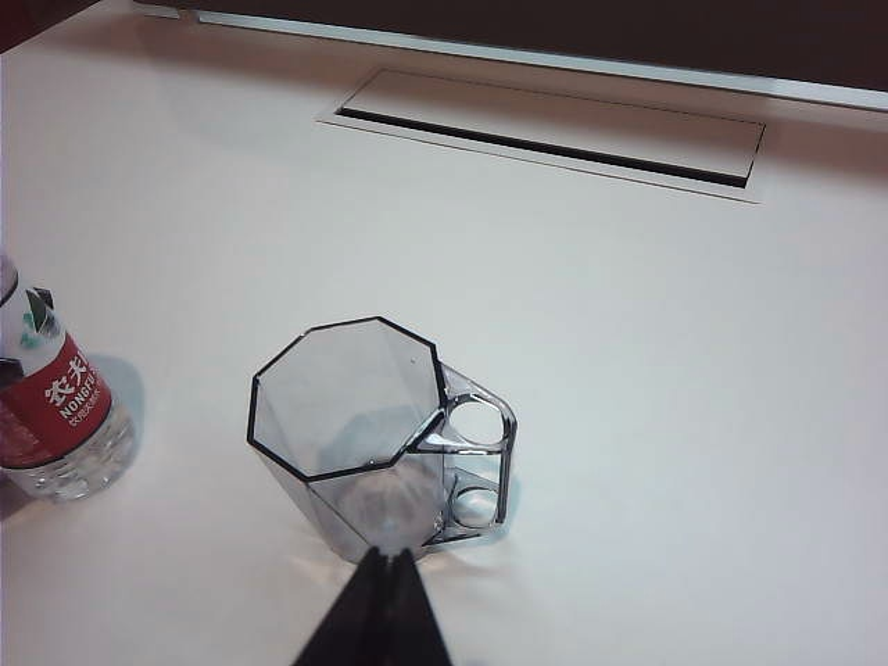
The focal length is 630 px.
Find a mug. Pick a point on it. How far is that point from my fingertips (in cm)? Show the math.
Where the fingertips would meet: at (392, 576), depth ≈ 9.6 cm
Mug: at (353, 430), depth ≈ 31.6 cm
Ahead = object depth - fingertip depth = 31.6 - 9.6 = 22.0 cm
Right of the fingertips ≈ -4.1 cm
Down from the fingertips ≈ 1.3 cm
Total distance = sqrt(ahead^2 + right^2 + down^2) = sqrt(22.0^2 + (-4.1)^2 + 1.3^2) = 22.4 cm
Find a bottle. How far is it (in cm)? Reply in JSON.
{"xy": [65, 430], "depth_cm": 31.8}
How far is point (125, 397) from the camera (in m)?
0.39
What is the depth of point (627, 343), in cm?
38.8
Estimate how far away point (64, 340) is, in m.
0.31
